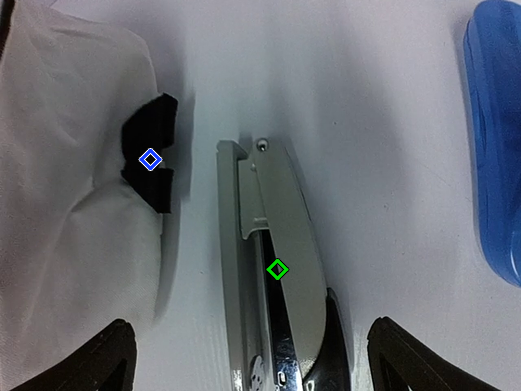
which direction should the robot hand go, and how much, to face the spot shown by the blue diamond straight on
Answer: 5.9 cm to the left and 4.0 cm up to line up with the spot shown by the blue diamond.
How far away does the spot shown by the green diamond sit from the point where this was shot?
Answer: Roughly 13.4 cm from the viewpoint.
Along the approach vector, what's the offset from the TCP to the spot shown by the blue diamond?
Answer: About 7.9 cm, forward only.
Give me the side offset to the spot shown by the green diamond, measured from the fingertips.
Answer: That's 0.9 cm to the right.
